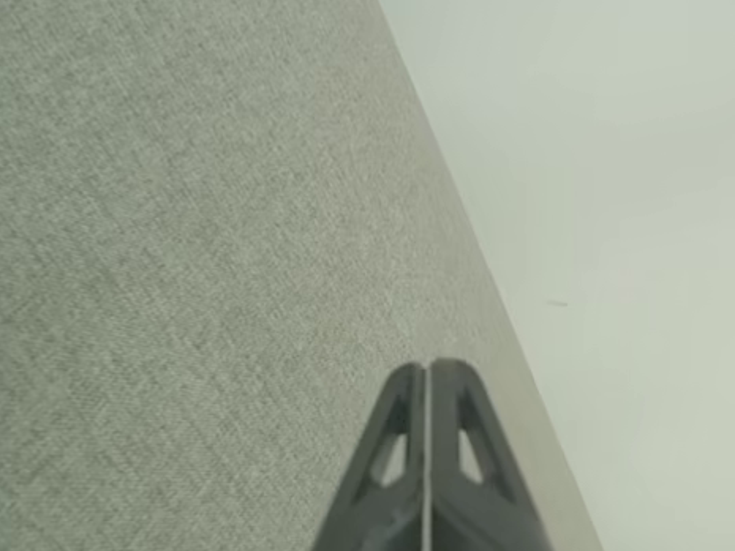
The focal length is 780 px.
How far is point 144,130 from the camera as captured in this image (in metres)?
0.24

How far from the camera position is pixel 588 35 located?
1.898 feet

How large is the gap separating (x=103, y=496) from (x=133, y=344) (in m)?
0.04

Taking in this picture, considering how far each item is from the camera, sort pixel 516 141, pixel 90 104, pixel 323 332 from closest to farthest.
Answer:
pixel 90 104 < pixel 323 332 < pixel 516 141

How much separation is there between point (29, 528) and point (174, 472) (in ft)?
0.15

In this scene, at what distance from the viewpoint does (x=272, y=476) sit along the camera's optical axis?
23.8 centimetres

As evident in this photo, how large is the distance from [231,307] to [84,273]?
0.06 metres

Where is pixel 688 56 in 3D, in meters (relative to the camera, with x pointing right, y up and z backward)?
(0.237, 0.162, -0.569)

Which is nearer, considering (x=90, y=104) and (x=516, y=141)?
(x=90, y=104)

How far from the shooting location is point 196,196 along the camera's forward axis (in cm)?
24.8

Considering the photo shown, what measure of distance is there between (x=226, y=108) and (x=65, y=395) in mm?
133

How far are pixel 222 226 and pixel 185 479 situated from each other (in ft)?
0.28

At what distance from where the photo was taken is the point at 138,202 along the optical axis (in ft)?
0.73

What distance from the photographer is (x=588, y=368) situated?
687 mm

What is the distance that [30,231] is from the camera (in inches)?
7.39

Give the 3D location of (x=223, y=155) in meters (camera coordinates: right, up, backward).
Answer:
(-0.048, 0.040, -0.269)

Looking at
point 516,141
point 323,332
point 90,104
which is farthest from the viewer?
point 516,141

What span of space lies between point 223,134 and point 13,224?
10.1 cm

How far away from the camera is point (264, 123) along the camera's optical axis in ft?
0.99

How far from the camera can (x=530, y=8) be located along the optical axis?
581 mm

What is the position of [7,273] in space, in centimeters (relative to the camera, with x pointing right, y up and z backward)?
(-8.1, 0.0, -17.8)
